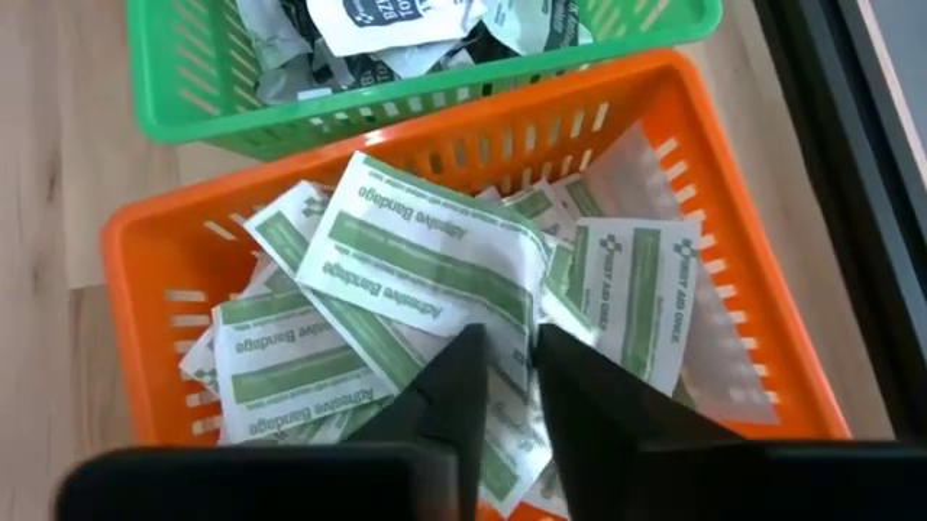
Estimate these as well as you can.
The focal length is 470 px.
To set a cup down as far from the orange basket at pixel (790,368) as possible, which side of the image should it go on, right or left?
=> left
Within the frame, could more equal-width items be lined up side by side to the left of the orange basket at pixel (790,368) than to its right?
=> yes
